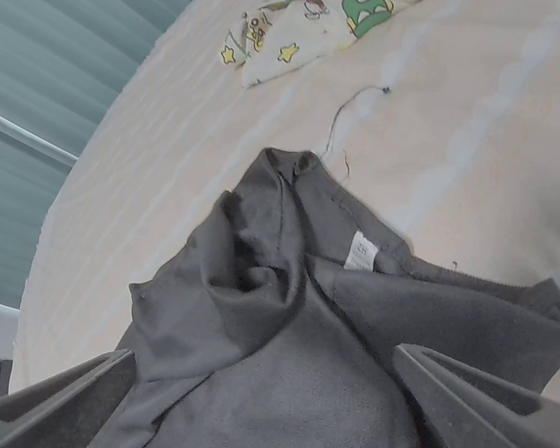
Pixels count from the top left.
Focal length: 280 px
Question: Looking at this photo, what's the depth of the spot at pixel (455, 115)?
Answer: 140 mm

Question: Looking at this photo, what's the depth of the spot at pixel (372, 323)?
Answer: 124 mm

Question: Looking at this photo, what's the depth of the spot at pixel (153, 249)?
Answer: 288 mm

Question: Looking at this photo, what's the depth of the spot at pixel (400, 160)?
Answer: 154 mm

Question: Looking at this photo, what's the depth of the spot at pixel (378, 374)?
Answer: 112 mm

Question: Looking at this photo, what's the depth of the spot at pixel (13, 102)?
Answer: 991 mm

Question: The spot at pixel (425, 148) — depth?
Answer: 147 mm

